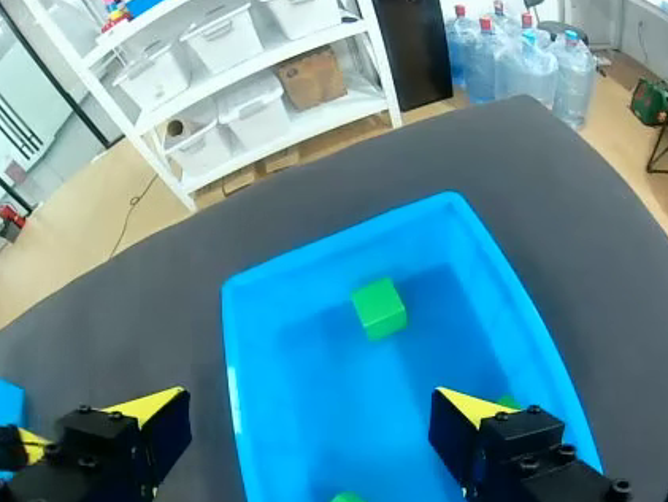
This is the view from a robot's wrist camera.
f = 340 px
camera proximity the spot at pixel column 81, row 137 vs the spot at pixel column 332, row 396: the spot at pixel column 332, row 396
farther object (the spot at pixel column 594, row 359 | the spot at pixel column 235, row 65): the spot at pixel column 235, row 65
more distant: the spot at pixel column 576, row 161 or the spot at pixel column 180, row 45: the spot at pixel column 180, row 45
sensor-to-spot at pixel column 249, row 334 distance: 21.8 cm
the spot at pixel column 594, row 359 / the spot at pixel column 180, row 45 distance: 156.7 cm
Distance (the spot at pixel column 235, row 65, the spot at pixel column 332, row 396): 132.1 cm
